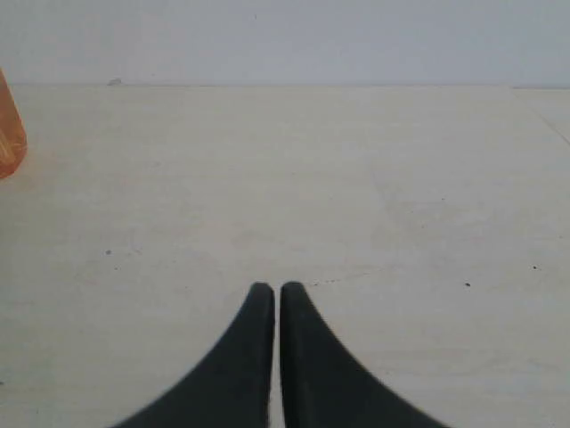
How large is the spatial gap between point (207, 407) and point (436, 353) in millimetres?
268

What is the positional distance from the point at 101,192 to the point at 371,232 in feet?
0.879

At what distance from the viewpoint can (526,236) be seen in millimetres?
394

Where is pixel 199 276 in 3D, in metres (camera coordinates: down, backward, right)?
(0.064, -0.351, -0.068)

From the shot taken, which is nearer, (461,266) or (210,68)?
(461,266)

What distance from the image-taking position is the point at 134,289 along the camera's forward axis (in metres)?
0.340

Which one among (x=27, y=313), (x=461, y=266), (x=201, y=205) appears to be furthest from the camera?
(x=201, y=205)

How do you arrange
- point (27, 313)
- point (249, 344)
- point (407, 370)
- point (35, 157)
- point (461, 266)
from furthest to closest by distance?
point (35, 157)
point (461, 266)
point (27, 313)
point (407, 370)
point (249, 344)

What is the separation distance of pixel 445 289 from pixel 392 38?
15.99 inches

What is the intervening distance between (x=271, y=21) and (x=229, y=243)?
14.17 inches

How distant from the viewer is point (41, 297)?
0.334 meters

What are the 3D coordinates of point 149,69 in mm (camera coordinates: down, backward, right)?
(-186, -646, -197)

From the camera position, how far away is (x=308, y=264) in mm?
362

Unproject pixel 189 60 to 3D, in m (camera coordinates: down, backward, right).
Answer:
(-0.196, -0.638, -0.137)

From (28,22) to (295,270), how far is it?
1.726 feet

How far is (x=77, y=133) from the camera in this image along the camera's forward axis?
539 millimetres

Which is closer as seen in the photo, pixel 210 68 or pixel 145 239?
pixel 145 239

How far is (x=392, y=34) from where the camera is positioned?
24.34 inches

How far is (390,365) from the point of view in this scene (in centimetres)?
28.8

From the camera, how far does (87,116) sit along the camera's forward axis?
576 millimetres

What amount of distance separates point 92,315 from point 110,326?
0.065 feet

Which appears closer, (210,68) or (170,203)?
(170,203)

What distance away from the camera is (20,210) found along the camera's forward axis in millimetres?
418
